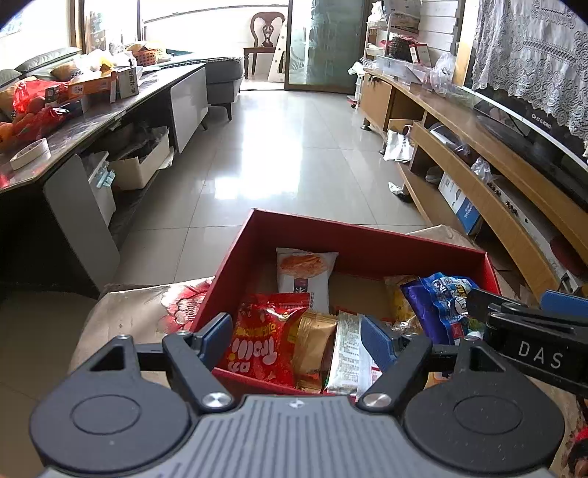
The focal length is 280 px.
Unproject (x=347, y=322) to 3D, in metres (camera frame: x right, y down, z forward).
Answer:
(0.047, 0.062, 0.246)

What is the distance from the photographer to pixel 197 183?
955 mm

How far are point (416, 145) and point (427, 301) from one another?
0.767 m

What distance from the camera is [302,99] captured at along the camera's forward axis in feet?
6.337

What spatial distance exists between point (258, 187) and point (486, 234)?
0.756 m

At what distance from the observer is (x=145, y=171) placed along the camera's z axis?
2.244 ft

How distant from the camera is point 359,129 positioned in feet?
4.926

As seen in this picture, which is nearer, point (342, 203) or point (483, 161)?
point (483, 161)

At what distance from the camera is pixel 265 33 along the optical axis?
2.536 meters

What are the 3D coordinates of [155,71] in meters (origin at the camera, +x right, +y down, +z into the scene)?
(-0.717, -0.932, 1.021)

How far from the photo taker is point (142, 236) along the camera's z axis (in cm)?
73.0

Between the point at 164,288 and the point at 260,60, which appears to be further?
the point at 260,60

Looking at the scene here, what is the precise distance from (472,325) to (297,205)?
75.0cm

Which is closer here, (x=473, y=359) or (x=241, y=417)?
(x=241, y=417)

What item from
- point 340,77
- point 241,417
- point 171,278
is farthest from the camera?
point 340,77

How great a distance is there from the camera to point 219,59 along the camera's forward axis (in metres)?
1.166

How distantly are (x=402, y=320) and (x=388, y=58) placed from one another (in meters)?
1.191

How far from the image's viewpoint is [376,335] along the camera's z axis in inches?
4.37

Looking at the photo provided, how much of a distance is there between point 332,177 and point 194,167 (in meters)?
0.569

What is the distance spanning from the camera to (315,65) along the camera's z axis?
2112 millimetres

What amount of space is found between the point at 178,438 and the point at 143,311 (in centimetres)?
26.7

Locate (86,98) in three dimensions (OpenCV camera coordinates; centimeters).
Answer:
(-61.0, -45.7, 52.0)

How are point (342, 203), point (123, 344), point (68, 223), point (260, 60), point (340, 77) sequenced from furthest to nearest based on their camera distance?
1. point (260, 60)
2. point (340, 77)
3. point (342, 203)
4. point (68, 223)
5. point (123, 344)
